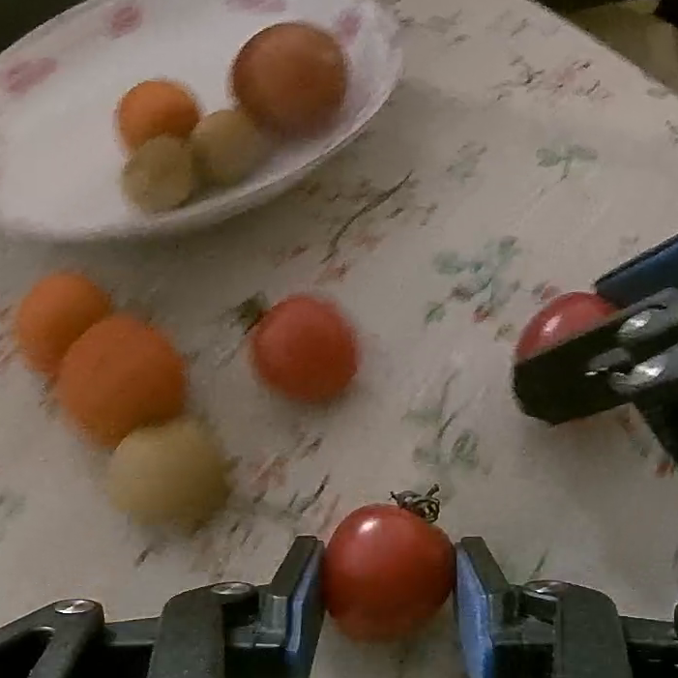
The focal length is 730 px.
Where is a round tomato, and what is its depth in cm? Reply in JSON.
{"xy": [387, 575], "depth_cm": 13.8}
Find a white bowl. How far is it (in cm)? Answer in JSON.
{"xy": [38, 153], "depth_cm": 25.5}
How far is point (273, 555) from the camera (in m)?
0.178
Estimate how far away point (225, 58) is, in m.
0.289
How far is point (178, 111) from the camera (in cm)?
23.4
